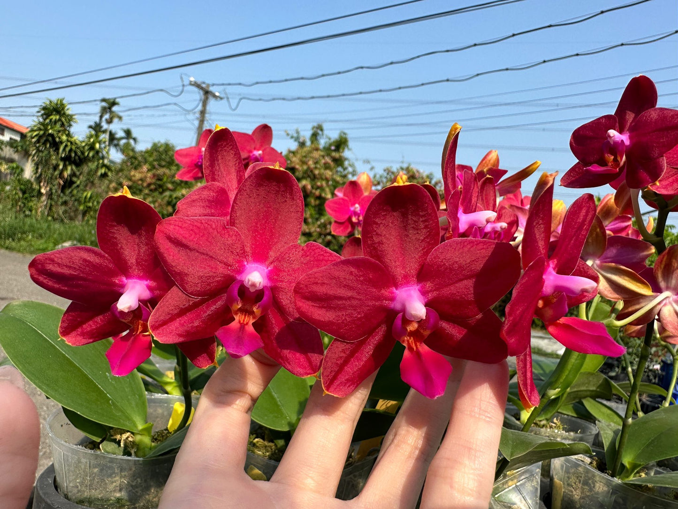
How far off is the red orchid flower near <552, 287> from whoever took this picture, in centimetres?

17.3

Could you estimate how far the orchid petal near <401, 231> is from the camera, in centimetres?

16.5

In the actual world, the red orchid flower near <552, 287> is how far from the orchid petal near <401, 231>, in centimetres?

5.0

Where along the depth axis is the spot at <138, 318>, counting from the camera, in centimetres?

18.4

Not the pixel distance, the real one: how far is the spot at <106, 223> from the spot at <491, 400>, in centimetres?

13.7

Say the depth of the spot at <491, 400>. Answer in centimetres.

19.3

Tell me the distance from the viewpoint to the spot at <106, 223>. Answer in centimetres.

17.7

